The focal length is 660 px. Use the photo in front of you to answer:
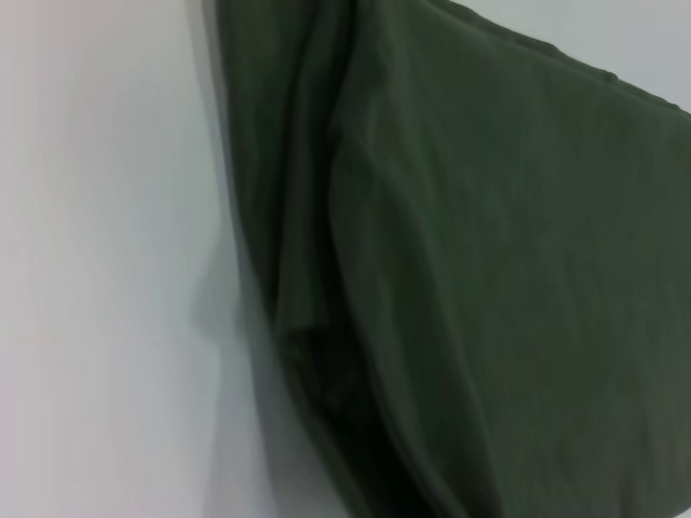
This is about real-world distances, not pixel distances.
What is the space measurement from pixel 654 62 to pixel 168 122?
380mm

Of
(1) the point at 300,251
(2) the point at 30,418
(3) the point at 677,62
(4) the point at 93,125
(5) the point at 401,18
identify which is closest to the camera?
(2) the point at 30,418

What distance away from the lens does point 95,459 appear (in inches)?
6.26

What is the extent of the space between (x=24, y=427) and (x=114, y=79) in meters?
0.096

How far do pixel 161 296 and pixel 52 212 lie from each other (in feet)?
0.114

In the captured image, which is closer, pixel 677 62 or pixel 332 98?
pixel 332 98

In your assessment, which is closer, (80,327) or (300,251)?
(80,327)

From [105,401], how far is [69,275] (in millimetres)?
33

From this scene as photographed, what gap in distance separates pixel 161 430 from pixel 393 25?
0.176 m

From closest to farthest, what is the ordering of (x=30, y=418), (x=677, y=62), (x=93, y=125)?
(x=30, y=418) < (x=93, y=125) < (x=677, y=62)

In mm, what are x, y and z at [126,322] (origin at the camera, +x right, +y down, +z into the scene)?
(-55, 15, 172)

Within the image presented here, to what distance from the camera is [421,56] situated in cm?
27.3

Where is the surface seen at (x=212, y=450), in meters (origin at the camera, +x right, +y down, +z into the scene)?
(-0.034, 0.051, 0.179)

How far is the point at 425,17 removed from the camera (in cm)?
28.3

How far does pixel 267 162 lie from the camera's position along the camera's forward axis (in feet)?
0.703

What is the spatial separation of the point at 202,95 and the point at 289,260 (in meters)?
0.058

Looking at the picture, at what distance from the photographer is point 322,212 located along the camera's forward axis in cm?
22.1

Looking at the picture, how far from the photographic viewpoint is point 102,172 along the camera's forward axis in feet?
0.581

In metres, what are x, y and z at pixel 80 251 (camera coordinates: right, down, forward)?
(-0.065, -0.003, 0.168)

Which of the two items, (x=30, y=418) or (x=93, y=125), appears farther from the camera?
(x=93, y=125)

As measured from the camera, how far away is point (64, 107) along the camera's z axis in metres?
0.174

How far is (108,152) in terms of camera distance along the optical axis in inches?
7.08

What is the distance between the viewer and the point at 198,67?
0.205m
